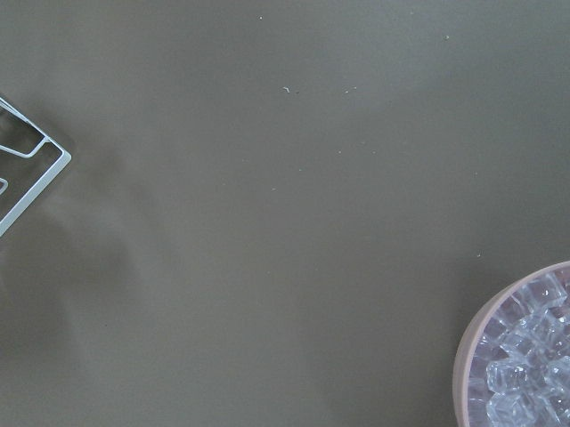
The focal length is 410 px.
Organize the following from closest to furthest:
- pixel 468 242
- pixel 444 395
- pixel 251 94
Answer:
pixel 444 395 < pixel 468 242 < pixel 251 94

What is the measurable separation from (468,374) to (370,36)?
0.327 meters

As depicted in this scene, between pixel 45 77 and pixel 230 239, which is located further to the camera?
pixel 45 77

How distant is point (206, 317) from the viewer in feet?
1.230

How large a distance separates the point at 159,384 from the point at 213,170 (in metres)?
0.200

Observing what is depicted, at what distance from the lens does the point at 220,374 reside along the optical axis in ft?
1.199

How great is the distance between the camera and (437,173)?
398mm

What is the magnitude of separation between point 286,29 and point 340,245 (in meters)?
0.230

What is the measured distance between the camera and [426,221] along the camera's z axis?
0.389 meters

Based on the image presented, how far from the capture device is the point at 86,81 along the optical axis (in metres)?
0.419

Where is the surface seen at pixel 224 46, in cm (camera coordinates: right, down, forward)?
(-6.2, -17.4, 42.4)

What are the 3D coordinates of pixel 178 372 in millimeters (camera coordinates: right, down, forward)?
(-94, 138, 366)

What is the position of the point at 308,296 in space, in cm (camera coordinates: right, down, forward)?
(2.1, 7.4, 37.7)

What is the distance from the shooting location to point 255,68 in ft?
1.376

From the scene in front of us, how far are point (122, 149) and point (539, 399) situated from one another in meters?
0.416

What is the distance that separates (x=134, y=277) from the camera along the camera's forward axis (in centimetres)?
38.2

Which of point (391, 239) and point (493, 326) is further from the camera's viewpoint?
point (391, 239)

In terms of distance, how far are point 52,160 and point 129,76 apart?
0.112 m

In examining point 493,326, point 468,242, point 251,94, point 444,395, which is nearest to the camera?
point 493,326

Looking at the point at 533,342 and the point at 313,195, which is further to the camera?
the point at 313,195

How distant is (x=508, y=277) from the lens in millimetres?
378

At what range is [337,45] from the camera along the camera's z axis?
1.389 ft

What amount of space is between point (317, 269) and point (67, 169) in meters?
0.260
